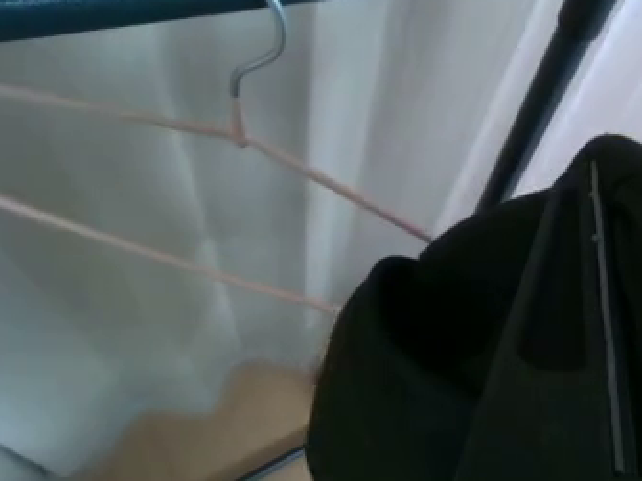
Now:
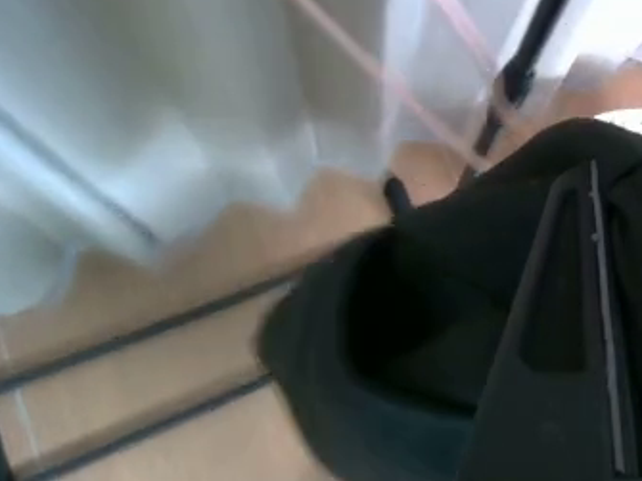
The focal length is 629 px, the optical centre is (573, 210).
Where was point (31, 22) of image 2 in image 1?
out of view
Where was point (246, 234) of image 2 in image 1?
[159, 449]
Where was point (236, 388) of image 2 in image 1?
out of view
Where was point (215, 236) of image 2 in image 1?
[122, 456]
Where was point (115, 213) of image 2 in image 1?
[0, 454]
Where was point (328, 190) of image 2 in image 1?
[253, 386]
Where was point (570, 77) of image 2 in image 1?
hidden
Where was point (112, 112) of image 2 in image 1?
[5, 345]
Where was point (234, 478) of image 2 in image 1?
out of view
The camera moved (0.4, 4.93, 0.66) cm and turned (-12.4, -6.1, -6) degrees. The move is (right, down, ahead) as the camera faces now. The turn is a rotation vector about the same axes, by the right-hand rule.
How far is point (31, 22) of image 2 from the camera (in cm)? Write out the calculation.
In image 1: out of view, so can't triangulate
Depth by eye ≈ 57.2 cm
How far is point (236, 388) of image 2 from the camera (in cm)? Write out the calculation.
In image 1: out of view, so can't triangulate
Depth by eye ≈ 113.2 cm
